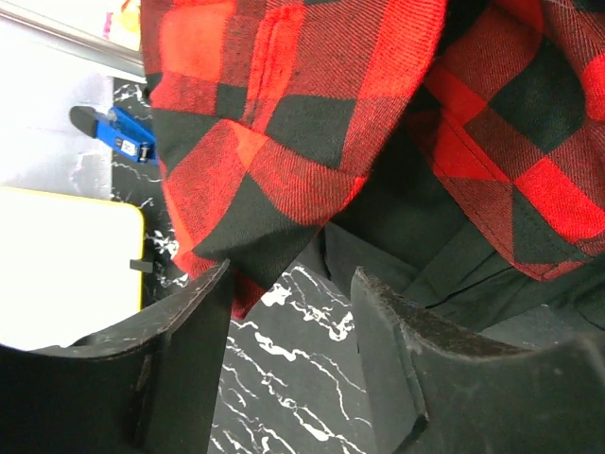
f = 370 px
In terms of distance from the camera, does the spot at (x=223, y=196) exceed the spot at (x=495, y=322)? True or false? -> false
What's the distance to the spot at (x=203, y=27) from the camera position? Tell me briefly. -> Its depth is about 15.5 centimeters.
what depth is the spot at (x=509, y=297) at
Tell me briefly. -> About 20.3 centimeters from the camera.
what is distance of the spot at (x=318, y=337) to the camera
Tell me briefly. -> 31.7 centimeters or so.
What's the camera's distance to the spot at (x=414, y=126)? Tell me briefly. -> Somewhere near 20.3 centimeters.
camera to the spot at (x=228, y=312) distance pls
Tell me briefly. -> 14.7 centimeters or so.
